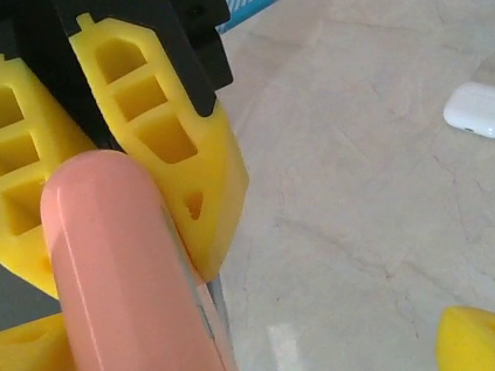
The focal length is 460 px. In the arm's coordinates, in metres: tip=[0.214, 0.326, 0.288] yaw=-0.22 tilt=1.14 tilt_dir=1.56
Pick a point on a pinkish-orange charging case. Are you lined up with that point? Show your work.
Pinkish-orange charging case: pixel (145, 331)
Where the gripper would land if lowered straight down: (266, 334)
Gap right in the picture ≈ -0.007 m
Gap up in the picture ≈ -0.006 m
Picture right, in the arm's axes = (cos(yaw), sin(yaw)) = (cos(-0.22), sin(-0.22)) = (0.976, -0.218)
Picture up, in the arm's axes = (-sin(yaw), cos(yaw)) = (0.218, 0.976)
Move = gap right × picture right + gap up × picture up = -0.007 × (0.976, -0.218) + (-0.006) × (0.218, 0.976) = (-0.008, -0.004) m
New position = tip + move = (0.214, 0.326) + (-0.008, -0.004) = (0.206, 0.322) m
Distance to move = √((-0.008)² + (-0.004)²) = 0.009 m
Lined up (within 0.02 m)? 0.009 < 0.02, so yes
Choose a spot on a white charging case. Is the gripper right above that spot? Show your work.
White charging case: pixel (489, 111)
Where the gripper would land if lowered straight down: (266, 334)
Gap right in the picture ≈ 0.092 m
Gap up in the picture ≈ 0.232 m
Picture right, in the arm's axes = (cos(yaw), sin(yaw)) = (cos(-0.22), sin(-0.22)) = (0.976, -0.218)
Picture up, in the arm's axes = (-sin(yaw), cos(yaw)) = (0.218, 0.976)
Move = gap right × picture right + gap up × picture up = 0.092 × (0.976, -0.218) + 0.232 × (0.218, 0.976) = (0.140, 0.206) m
New position = tip + move = (0.214, 0.326) + (0.140, 0.206) = (0.354, 0.532) m
Distance to move = √(0.140² + 0.206²) = 0.249 m
Lined up (within 0.02 m)? 0.249 ≥ 0.02, so no
